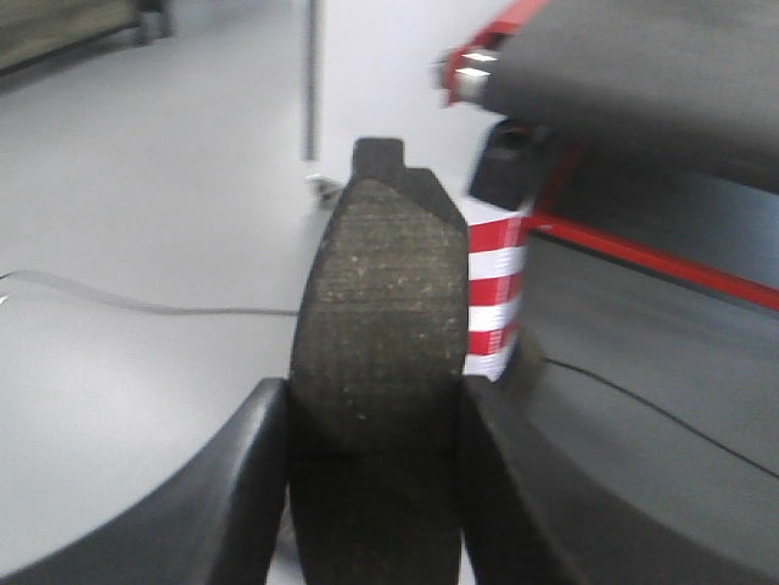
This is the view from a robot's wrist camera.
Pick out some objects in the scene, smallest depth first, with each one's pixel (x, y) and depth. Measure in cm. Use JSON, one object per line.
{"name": "conveyor belt", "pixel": [694, 84], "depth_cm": 84.8}
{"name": "red white striped box", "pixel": [497, 250], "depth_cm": 110.4}

